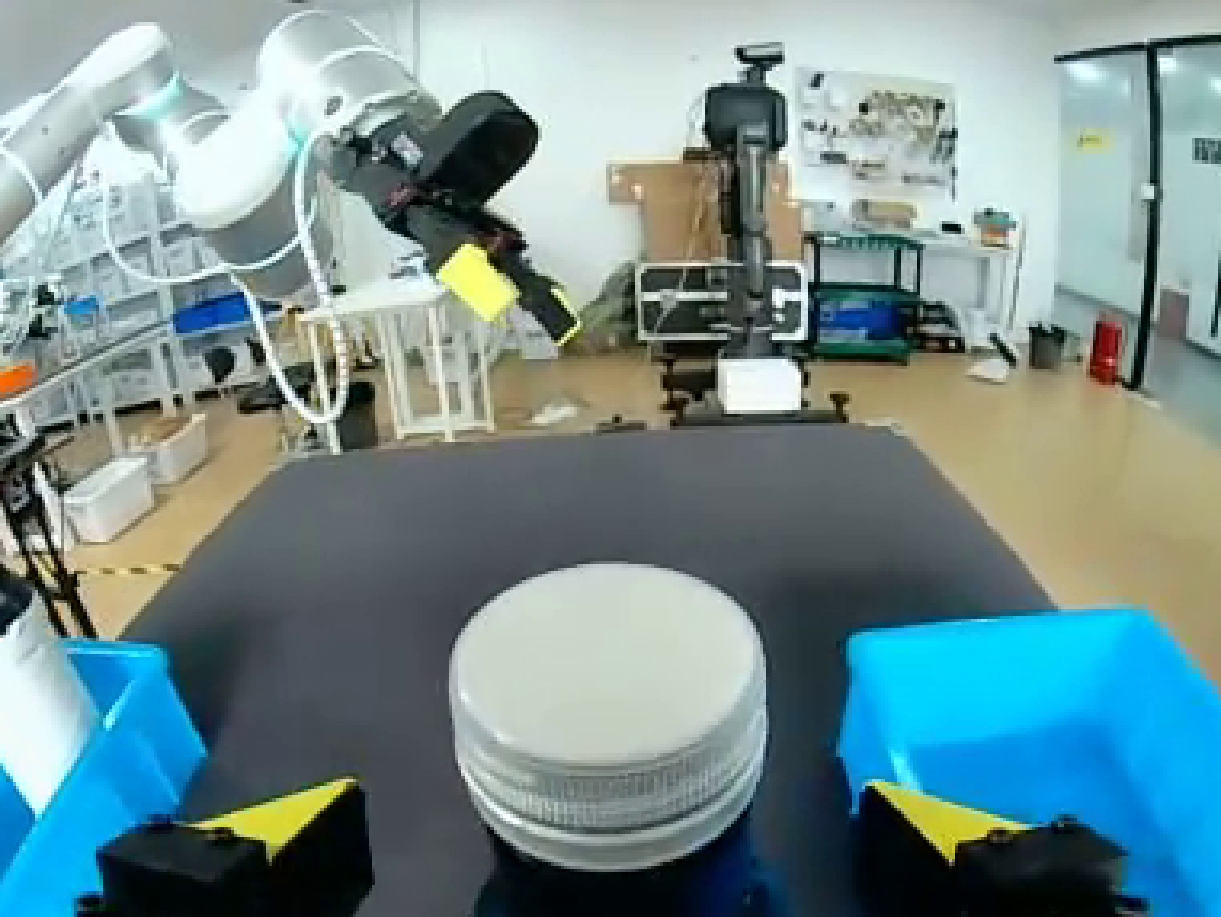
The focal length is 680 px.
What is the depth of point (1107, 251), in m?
3.369
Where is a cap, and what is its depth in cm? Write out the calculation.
Position in the image: (604, 681)
Opposite edges: (453, 718), (764, 718)
Size in pixels = 764 - 453 = 311 px
Actual size: about 3.4 cm
Distance = focal length * actual size / size in pixels = 680 * 3.4 / 311 = 7.4 cm
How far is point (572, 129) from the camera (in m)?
3.553
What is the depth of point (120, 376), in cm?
362.7
